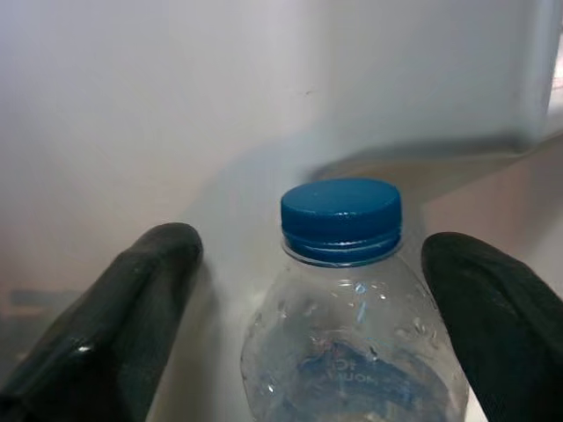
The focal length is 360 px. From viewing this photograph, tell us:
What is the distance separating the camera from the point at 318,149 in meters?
0.104

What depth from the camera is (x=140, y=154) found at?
0.323ft

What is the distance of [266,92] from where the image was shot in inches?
3.88

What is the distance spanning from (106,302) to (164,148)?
50 mm

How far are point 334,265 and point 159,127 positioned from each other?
0.193 feet

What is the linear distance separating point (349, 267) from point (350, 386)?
0.031 m

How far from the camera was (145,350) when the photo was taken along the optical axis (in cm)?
6.8

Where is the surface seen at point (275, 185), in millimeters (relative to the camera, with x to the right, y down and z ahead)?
(-3, -8, 108)

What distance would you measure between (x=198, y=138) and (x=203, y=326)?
60 mm

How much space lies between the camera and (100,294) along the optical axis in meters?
0.063

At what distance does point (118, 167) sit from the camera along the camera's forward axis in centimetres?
9.9

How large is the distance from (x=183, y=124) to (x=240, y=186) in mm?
24

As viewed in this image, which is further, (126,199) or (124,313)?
(126,199)

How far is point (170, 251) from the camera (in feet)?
0.262

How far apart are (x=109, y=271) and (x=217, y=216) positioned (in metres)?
0.042

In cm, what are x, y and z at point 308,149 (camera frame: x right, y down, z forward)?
(0.7, -1.8, 10.4)

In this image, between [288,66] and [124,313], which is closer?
[124,313]

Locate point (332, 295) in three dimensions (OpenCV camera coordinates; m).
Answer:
(0.012, 0.021, 0.090)

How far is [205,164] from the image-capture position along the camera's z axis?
103 mm

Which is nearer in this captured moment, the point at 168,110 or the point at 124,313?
the point at 124,313

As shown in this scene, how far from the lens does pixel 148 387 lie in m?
0.070
